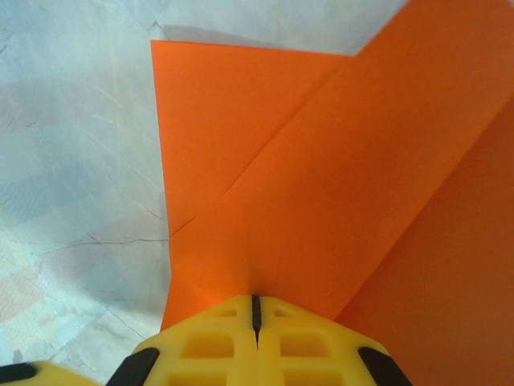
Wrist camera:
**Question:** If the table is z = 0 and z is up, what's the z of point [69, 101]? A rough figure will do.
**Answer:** 0 cm

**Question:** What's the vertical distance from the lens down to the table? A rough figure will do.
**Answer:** 6 cm

